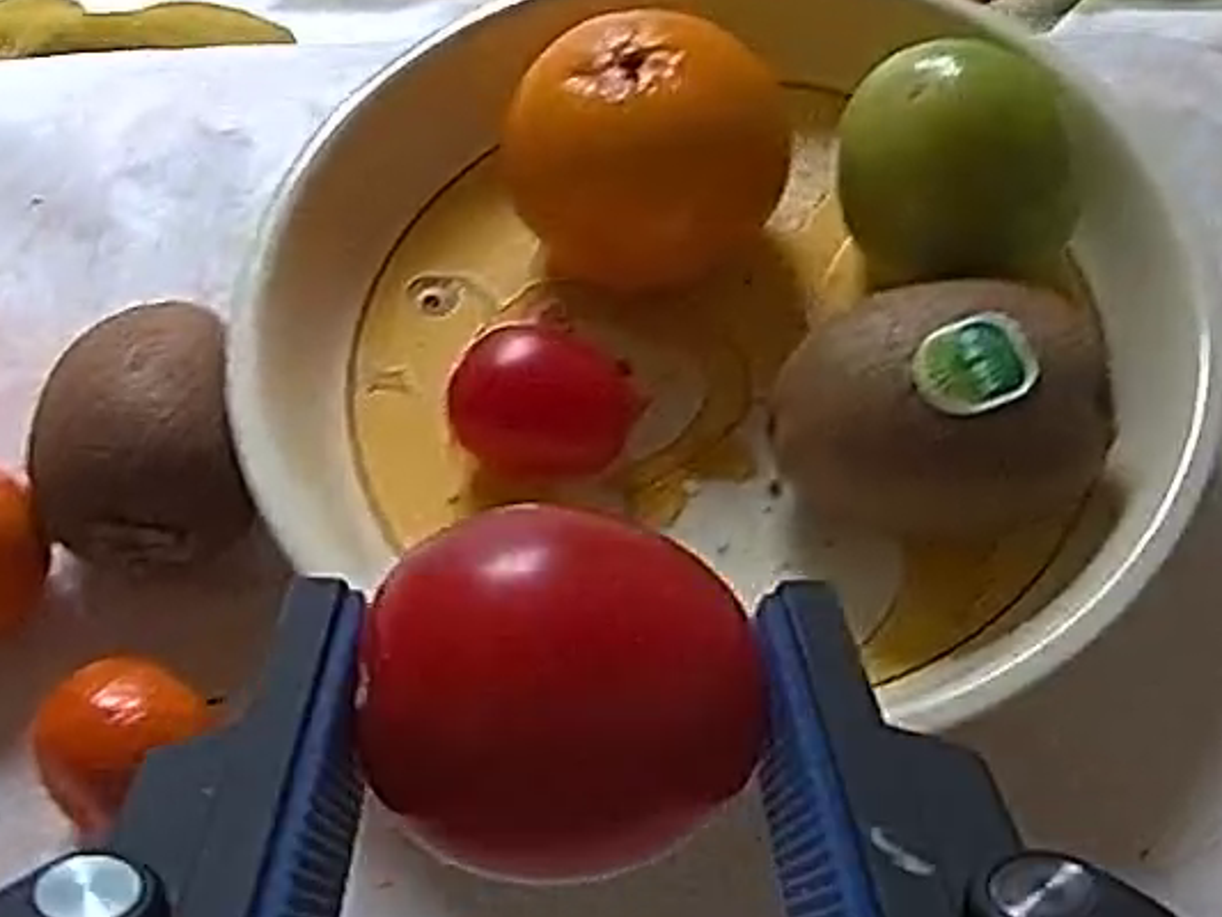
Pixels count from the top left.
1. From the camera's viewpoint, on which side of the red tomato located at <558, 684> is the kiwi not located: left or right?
right
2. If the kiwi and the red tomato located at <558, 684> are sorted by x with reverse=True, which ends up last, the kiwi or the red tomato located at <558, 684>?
the kiwi
